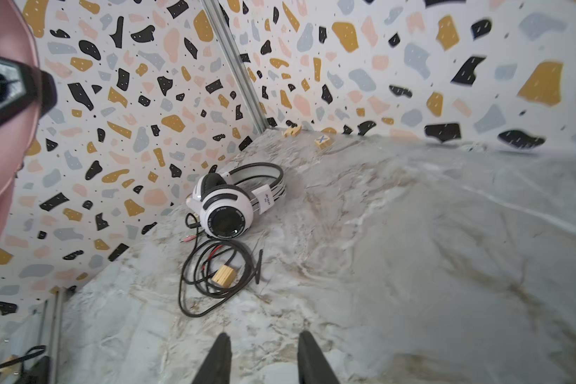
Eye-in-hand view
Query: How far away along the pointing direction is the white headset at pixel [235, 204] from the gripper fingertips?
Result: 30.8cm.
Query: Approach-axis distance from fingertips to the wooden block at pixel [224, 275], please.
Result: 24.0cm in the pointing direction.
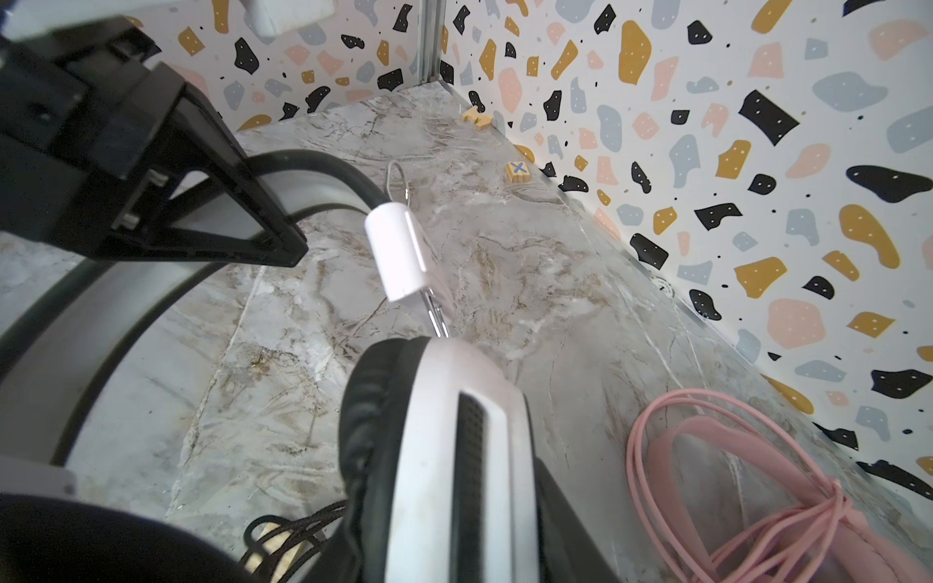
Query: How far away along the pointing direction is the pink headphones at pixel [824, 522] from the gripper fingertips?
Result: 8.8cm.
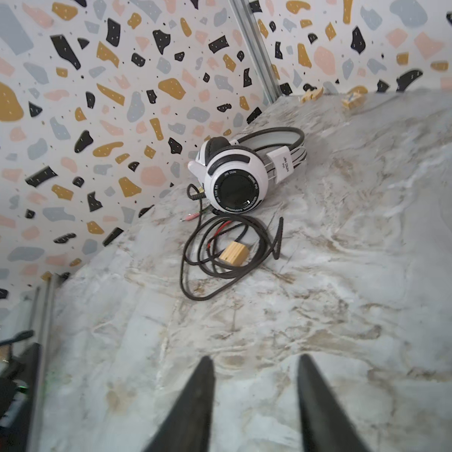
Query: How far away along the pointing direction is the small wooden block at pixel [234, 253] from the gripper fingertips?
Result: 22.9cm.
